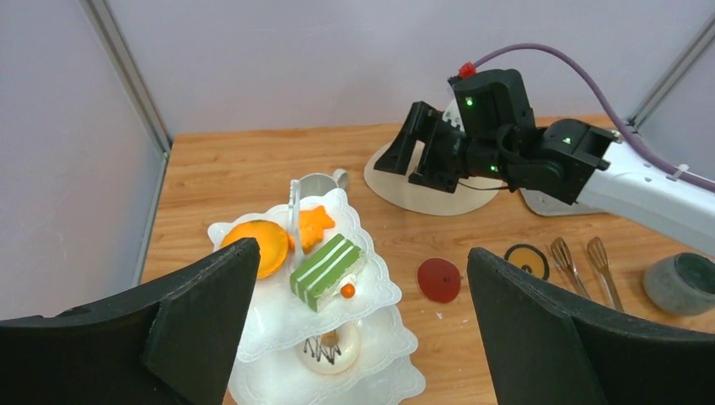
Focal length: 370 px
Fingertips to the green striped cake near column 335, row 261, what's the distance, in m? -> 0.176
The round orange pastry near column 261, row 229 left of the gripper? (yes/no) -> yes
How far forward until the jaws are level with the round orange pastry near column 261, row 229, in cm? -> 11.6
